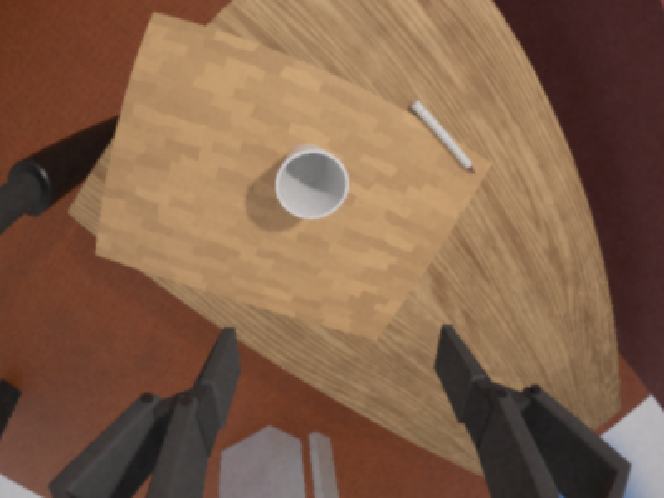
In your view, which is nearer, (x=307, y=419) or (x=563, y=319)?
(x=563, y=319)

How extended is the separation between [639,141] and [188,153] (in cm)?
76.4

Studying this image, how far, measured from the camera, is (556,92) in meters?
0.642

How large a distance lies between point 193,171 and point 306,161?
149 mm

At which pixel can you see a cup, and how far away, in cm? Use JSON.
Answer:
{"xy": [311, 181], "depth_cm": 46.5}

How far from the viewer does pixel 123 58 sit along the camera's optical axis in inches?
32.66

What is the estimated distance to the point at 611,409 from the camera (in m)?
1.071

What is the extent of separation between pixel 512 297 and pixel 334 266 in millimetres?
365

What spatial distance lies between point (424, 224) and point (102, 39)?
1041 mm

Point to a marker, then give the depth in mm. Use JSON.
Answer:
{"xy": [442, 135], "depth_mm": 446}

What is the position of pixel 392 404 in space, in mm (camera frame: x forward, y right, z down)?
(745, 140, 347)

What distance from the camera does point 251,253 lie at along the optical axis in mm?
509

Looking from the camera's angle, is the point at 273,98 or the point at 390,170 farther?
the point at 390,170

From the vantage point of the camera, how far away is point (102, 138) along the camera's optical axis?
550mm

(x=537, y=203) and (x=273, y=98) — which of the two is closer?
(x=273, y=98)

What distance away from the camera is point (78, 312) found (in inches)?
48.41

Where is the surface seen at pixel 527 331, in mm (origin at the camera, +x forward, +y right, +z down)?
(690, 430, 173)

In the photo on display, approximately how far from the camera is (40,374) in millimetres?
1377

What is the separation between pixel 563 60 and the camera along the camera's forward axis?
1.755ft
